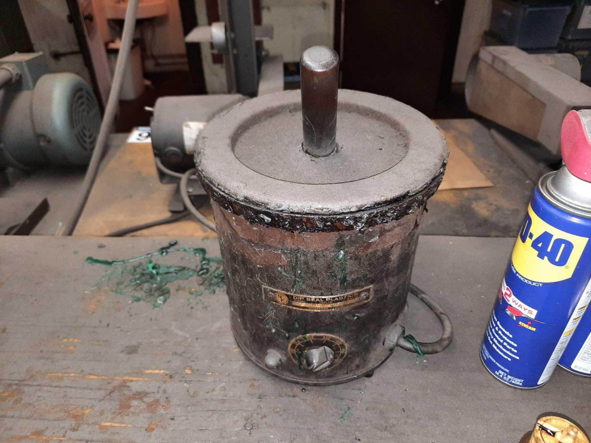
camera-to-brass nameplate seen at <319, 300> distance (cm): 35.9
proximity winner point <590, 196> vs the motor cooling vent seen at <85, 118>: point <590, 196>
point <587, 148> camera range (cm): 31.1
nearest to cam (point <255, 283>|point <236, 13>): point <255, 283>
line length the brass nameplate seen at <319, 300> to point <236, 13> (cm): 46.1
